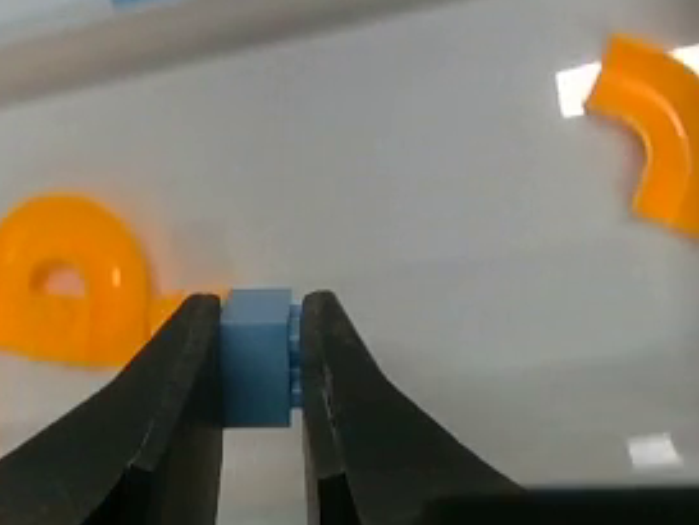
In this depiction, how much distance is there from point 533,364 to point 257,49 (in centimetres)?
9.3

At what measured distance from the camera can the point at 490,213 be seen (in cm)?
21.4

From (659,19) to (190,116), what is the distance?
0.10 meters

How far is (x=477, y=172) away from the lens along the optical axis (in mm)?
215

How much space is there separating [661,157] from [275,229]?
8.4 cm

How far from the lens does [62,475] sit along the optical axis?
0.273 feet

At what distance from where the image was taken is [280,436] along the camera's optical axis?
9.01 inches

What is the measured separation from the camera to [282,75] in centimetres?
22.8

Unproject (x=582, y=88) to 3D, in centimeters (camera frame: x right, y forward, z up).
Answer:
(4.8, 20.8, 3.6)

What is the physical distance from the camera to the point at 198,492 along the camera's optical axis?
0.355 feet

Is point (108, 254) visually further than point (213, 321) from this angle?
Yes

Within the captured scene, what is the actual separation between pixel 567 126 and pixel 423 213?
0.115 feet

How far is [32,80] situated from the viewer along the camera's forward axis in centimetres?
24.1

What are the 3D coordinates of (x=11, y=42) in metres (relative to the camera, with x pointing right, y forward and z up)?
(-0.074, 0.214, 0.048)

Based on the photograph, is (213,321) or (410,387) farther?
(410,387)

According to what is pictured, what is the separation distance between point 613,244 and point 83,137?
0.13 m

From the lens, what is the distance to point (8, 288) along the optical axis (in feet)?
0.79

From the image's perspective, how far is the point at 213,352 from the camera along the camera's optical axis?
0.418 ft

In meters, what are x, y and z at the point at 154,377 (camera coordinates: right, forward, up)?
(-0.021, 0.108, -0.012)

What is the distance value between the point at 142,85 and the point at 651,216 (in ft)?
0.39
